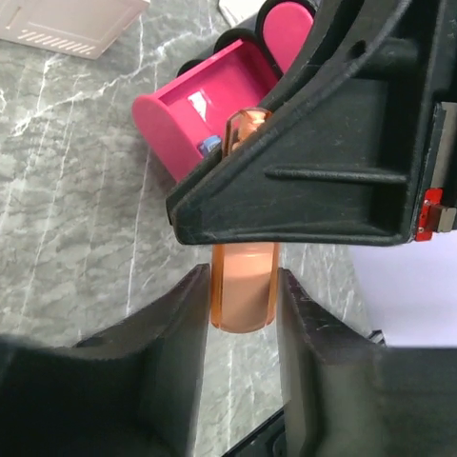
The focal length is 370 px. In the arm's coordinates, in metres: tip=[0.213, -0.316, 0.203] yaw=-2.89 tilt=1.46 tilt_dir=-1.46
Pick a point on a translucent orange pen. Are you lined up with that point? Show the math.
Translucent orange pen: at (242, 297)
Where the gripper would land if it went straight down: (244, 275)
Gap right in the picture: about -0.004 m
Gap up in the picture: about -0.010 m
Picture right, in the arm's axes = (cos(yaw), sin(yaw)) = (cos(-2.89), sin(-2.89)) = (-0.969, -0.249)
Picture up, in the arm's axes = (-sin(yaw), cos(yaw)) = (0.249, -0.969)
Move = gap right * picture right + gap up * picture up = -0.004 * (-0.969, -0.249) + (-0.010) * (0.249, -0.969) = (0.001, 0.011) m
Target = tip + move = (0.213, -0.316) + (0.001, 0.011) = (0.214, -0.305) m
Distance to move = sqrt(0.001^2 + 0.011^2) = 0.011 m
Lined up (within 0.02 m)? 0.011 < 0.02, so yes
